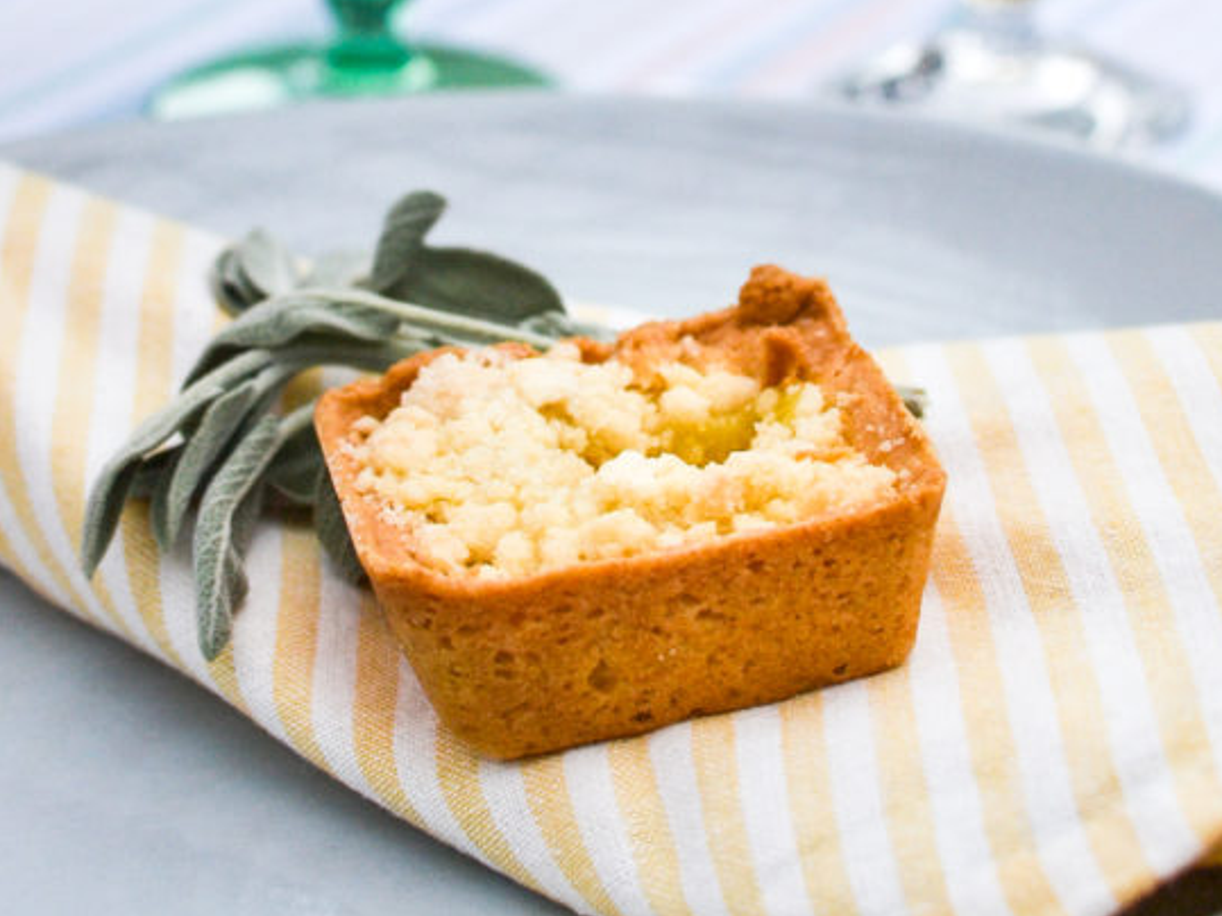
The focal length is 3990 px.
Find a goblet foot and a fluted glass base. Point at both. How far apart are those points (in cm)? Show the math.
Goblet foot: at (329, 75), depth ≈ 68.5 cm
Fluted glass base: at (1021, 85), depth ≈ 68.2 cm
Difference across the image ≈ 11.8 cm
Depth difference = 68.5 - 68.2 = 0.3 cm
Distance = √(difference across the image² + depth difference²) = √(11.8² + 0.3²) = 11.8 cm
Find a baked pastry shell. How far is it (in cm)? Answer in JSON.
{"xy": [665, 592], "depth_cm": 46.8}
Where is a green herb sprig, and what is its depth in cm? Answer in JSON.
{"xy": [257, 370], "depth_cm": 51.5}
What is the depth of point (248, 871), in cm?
47.2
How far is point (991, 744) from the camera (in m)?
0.46
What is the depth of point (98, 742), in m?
0.49
